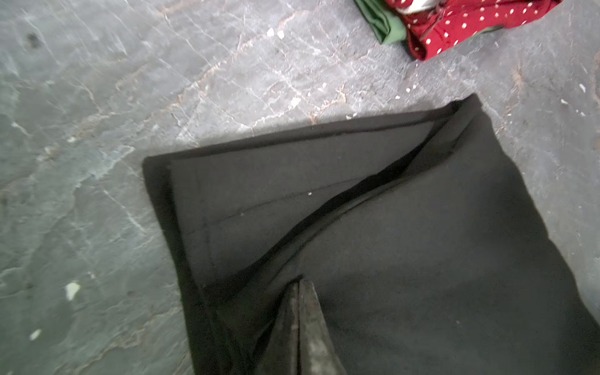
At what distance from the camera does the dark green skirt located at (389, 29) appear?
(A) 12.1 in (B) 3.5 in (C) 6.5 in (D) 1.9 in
(C)
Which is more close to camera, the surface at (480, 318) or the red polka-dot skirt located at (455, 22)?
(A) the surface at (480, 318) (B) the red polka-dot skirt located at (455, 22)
(A)
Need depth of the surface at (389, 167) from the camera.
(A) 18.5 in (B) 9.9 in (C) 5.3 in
(C)
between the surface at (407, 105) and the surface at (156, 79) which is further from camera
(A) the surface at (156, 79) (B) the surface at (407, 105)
(B)
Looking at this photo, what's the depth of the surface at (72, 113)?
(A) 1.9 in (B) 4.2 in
(B)
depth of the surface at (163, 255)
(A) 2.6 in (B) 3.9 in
(B)
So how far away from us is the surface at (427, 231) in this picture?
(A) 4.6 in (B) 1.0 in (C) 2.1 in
(A)
